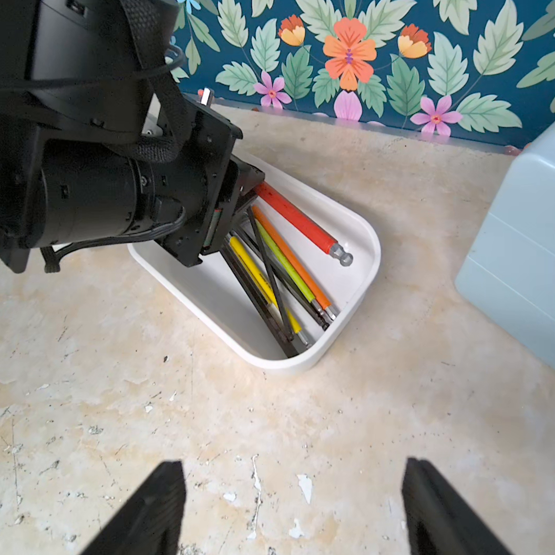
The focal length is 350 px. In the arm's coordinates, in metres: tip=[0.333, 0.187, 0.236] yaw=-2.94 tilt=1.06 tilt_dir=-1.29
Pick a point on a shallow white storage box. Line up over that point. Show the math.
Shallow white storage box: pixel (363, 233)
Going straight down, the gripper lands at: (318, 516)
Offset right in the picture ≈ 0.057 m
Offset up in the picture ≈ 0.208 m
Picture right, in the arm's axes = (cos(yaw), sin(yaw)) = (cos(-2.94), sin(-2.94)) = (-0.980, -0.200)
Picture up, in the arm's axes = (-sin(yaw), cos(yaw)) = (0.200, -0.980)
Move = offset right * picture right + offset up * picture up = 0.057 * (-0.980, -0.200) + 0.208 * (0.200, -0.980) = (-0.014, -0.215) m
Goal = tip + move = (0.333, 0.187) + (-0.014, -0.215) = (0.319, -0.028) m
Length of the move = sqrt((-0.014)^2 + (-0.215)^2) = 0.215 m
Lined up to begin with (within 0.02 m)? 0.215 >= 0.02, so no
